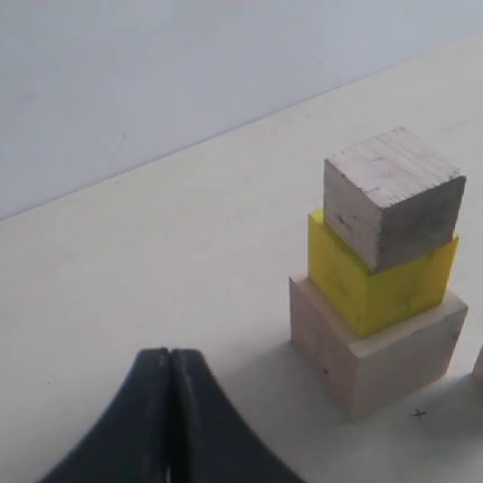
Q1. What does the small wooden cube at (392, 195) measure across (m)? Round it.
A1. I'd estimate 0.07 m.

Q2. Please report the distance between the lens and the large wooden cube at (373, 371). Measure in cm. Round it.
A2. About 35 cm.

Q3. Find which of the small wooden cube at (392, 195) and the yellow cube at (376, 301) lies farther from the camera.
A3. The yellow cube is further.

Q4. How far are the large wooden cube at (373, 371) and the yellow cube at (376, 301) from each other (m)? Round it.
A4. Best guess: 0.06 m.

